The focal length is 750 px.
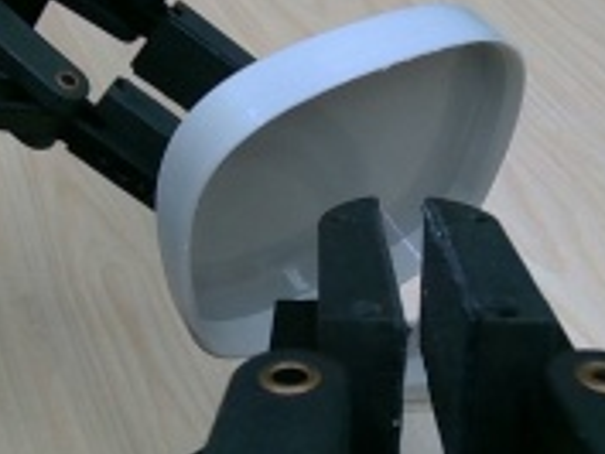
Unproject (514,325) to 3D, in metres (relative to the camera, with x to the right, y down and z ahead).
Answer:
(0.021, 0.010, 0.074)

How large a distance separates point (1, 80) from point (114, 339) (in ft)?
0.491

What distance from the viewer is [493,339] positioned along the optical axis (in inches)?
2.92

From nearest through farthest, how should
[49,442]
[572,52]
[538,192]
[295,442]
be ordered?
[295,442]
[49,442]
[538,192]
[572,52]

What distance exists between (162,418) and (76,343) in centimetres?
4.6

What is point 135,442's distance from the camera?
0.261m

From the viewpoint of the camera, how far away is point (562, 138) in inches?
14.23

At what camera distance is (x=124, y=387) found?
273 millimetres

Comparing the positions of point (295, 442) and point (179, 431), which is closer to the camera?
point (295, 442)

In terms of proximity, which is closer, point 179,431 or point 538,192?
point 179,431

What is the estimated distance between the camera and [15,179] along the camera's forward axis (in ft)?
1.090

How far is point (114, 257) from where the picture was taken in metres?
0.308

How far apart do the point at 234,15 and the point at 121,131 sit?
263 millimetres

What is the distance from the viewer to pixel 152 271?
0.996ft

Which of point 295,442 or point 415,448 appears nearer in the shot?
point 295,442

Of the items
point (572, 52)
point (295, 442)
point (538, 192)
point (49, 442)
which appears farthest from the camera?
point (572, 52)

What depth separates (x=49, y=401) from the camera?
269mm

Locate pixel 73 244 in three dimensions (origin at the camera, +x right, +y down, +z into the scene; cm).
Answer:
(-9.4, 0.7, 31.1)

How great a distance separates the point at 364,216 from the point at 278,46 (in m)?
0.306

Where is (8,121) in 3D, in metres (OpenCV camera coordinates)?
(-0.061, -0.022, 0.157)

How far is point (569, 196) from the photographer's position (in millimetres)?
337

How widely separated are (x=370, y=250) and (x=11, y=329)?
23.0 centimetres

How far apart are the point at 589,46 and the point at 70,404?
0.325m
